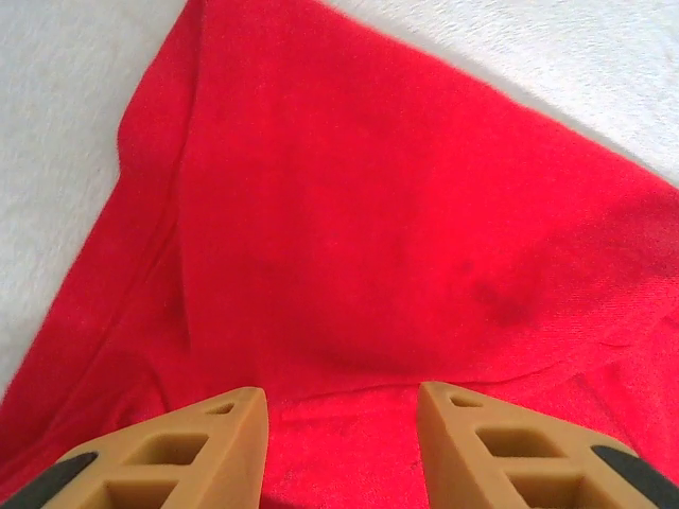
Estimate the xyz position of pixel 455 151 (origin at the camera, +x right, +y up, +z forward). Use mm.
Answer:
(35, 30, 121)

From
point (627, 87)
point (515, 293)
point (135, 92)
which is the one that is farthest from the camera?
point (627, 87)

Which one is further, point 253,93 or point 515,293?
point 515,293

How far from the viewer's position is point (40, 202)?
0.330 ft

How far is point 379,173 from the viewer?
4.60 inches

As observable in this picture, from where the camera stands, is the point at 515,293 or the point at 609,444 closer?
the point at 609,444

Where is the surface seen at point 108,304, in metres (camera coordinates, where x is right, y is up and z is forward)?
(-0.057, -0.013, 0.104)

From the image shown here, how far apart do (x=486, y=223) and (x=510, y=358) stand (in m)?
0.042

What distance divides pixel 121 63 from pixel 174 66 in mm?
14

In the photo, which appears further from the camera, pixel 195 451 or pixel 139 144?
pixel 139 144

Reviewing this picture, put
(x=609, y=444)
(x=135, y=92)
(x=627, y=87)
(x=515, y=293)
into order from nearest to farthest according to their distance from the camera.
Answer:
(x=609, y=444) → (x=135, y=92) → (x=515, y=293) → (x=627, y=87)

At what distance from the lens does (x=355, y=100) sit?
11.2 centimetres

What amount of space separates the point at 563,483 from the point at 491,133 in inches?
3.72

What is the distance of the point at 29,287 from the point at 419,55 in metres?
0.119

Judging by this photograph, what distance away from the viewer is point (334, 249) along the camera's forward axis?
11.4 centimetres

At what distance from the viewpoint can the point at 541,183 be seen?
0.422ft

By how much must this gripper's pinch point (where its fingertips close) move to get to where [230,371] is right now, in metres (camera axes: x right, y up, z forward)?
(-0.029, 0.002, 0.019)

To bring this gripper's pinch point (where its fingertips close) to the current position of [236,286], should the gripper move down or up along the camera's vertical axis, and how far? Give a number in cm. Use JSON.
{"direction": "up", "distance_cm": 2.5}

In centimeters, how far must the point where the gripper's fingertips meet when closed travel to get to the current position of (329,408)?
3.0

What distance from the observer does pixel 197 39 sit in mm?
104

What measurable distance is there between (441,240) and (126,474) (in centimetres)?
9.6

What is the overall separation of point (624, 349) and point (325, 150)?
124 mm

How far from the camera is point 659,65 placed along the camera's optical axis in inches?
6.05

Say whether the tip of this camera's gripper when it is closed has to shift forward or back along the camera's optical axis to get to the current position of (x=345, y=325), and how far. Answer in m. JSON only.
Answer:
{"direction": "forward", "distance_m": 0.023}

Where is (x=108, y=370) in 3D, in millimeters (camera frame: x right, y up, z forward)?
(-58, -30, 105)

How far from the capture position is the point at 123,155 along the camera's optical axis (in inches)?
4.05

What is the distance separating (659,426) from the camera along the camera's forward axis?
15.6cm
